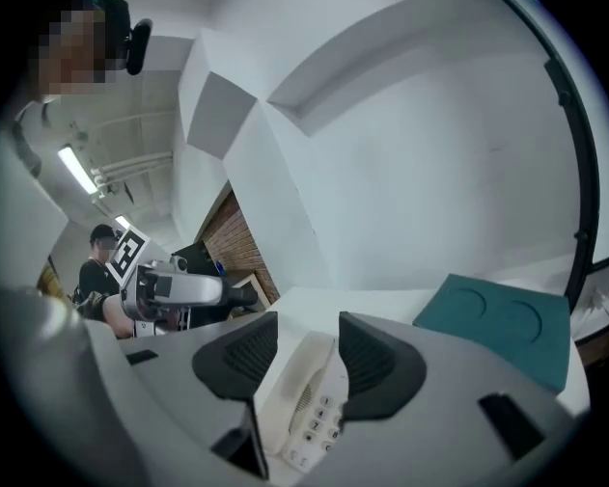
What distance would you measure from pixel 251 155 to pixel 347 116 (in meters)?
0.39

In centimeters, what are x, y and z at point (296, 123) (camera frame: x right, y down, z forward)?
(-3.1, -48.6, 49.8)

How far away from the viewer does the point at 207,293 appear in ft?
0.35

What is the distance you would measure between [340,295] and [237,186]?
2.122ft

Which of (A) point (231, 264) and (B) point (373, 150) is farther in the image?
(A) point (231, 264)

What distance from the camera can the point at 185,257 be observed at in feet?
4.50

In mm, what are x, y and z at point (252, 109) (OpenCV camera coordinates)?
(-190, -490, 406)

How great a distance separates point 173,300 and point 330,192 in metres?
0.58

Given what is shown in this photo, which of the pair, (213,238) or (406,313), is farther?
(213,238)

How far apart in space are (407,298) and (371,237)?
284 mm

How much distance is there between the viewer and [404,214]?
43.5 cm

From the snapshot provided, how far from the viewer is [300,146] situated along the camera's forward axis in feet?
1.60

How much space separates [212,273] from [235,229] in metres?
0.77

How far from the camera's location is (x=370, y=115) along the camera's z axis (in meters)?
0.36

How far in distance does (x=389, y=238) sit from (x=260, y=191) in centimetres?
52.8

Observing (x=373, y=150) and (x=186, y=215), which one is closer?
(x=373, y=150)

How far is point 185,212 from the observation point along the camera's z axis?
6.407 ft

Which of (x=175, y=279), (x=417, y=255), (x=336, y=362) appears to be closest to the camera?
(x=175, y=279)

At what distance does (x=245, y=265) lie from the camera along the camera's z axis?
144.9 cm

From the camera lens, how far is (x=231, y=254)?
158.8 cm

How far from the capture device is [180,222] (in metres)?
2.60

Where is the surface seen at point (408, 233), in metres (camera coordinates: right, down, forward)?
(0.362, -0.033, 0.448)

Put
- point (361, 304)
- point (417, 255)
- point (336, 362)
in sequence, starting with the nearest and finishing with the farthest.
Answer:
point (336, 362) → point (361, 304) → point (417, 255)
